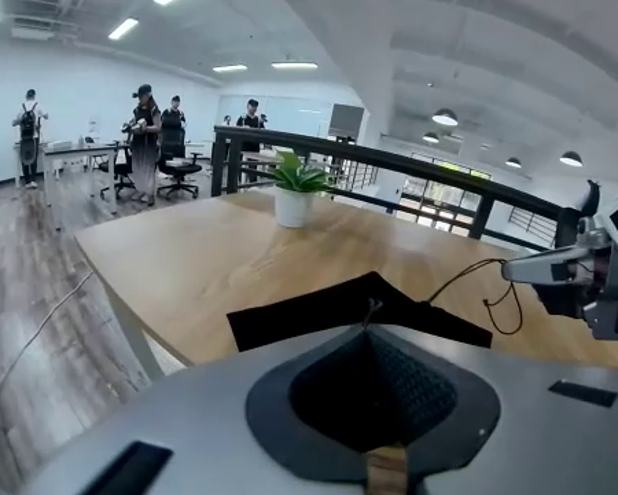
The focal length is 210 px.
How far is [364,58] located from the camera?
2427 millimetres

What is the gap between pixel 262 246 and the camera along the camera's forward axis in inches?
17.01

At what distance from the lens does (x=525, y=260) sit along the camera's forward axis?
149 millimetres

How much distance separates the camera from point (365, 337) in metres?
0.100

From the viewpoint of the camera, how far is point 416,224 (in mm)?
757

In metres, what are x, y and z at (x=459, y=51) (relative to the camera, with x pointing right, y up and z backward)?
(2.487, 3.553, -2.097)

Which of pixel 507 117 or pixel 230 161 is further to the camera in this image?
pixel 507 117

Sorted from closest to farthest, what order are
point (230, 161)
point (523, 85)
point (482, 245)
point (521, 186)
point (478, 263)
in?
1. point (478, 263)
2. point (482, 245)
3. point (230, 161)
4. point (523, 85)
5. point (521, 186)

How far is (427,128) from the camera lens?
4.834m

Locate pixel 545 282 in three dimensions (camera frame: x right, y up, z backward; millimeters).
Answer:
(239, -46, -128)

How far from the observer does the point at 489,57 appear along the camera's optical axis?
1.828 m

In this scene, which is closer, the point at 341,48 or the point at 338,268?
the point at 338,268

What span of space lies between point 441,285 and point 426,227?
451mm

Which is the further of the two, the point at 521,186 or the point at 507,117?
the point at 521,186

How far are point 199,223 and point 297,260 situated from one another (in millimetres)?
268

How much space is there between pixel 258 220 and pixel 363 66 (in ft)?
11.913

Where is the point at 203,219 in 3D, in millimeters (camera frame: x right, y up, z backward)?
(-267, 66, -518)

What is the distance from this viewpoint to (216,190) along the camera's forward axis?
1.340m

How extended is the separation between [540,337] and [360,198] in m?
0.898

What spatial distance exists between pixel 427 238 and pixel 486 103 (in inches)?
212.75

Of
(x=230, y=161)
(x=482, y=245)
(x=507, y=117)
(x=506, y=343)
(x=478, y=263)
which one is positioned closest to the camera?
(x=506, y=343)

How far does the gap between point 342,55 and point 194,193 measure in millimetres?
3023

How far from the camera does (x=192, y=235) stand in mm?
432
